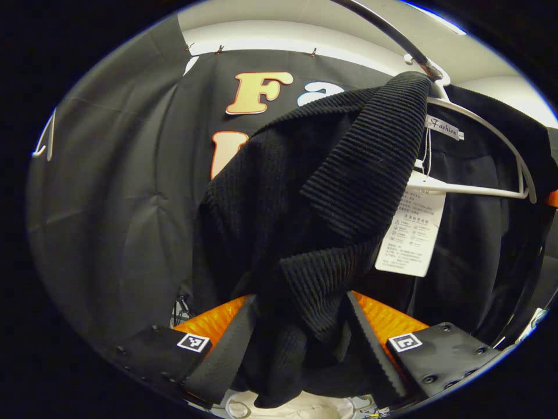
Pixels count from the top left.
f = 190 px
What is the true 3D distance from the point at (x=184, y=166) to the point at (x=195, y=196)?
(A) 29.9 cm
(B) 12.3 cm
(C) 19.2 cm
C

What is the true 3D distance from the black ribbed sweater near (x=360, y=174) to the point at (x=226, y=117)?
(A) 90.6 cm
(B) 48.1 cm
A

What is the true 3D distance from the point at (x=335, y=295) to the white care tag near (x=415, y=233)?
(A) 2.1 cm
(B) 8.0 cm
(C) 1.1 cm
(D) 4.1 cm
B

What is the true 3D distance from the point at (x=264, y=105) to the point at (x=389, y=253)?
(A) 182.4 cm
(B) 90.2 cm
B

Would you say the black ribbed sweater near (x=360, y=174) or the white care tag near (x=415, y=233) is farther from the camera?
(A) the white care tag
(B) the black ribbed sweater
A

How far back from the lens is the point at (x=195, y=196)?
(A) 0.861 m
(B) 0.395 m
A

